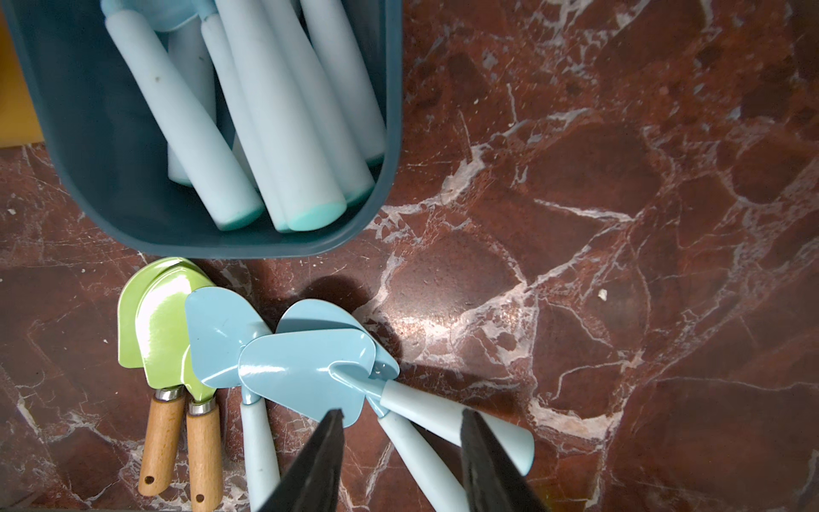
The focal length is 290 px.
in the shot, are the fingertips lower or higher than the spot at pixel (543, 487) higher
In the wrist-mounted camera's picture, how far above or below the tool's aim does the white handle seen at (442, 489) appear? down by 14.5 centimetres
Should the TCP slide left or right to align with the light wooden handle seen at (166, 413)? left
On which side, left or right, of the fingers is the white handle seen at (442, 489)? right
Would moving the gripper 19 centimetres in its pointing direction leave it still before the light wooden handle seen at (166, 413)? no
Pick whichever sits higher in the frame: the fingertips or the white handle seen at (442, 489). the fingertips
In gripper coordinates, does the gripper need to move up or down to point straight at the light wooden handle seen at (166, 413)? down
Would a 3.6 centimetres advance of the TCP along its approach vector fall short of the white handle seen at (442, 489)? yes
